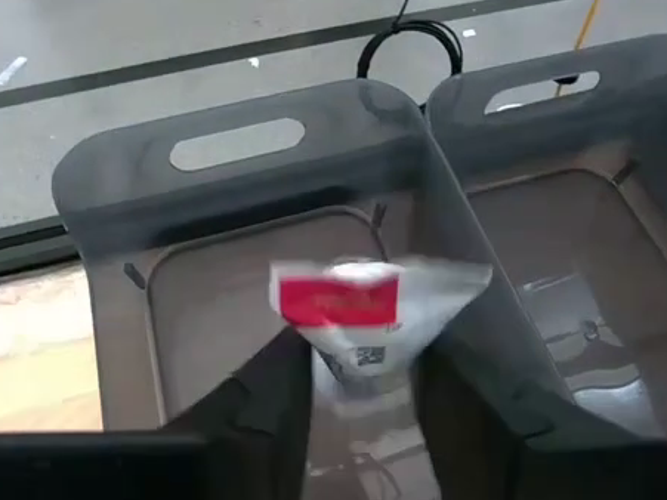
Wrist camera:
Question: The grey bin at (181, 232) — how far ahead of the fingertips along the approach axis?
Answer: Around 132 millimeters to go.

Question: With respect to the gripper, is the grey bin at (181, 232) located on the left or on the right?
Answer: Left, I think.

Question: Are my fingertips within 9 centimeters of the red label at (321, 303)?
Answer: Yes.

